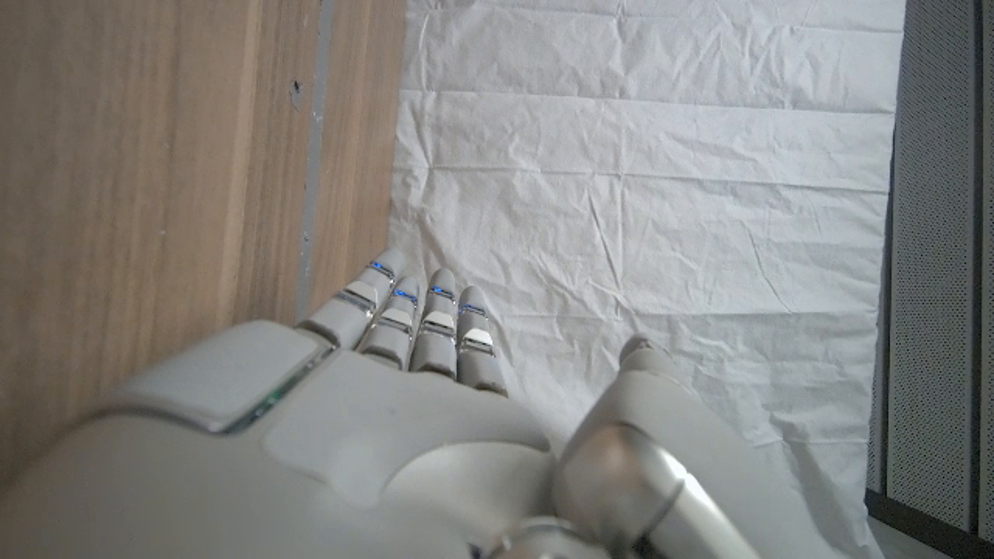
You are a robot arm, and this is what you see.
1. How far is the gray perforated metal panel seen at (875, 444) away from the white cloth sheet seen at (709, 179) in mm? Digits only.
1283
